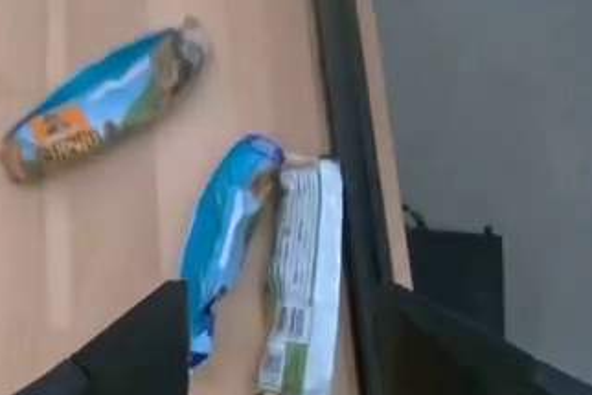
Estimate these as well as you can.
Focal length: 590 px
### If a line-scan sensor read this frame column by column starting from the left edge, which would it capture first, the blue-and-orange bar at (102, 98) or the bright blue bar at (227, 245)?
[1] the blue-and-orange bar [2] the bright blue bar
[1] the blue-and-orange bar

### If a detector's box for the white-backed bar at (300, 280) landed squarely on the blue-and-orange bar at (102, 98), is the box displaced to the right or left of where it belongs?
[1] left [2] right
[1] left

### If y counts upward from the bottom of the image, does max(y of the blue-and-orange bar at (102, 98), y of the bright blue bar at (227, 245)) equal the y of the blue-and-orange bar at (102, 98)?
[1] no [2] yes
[2] yes

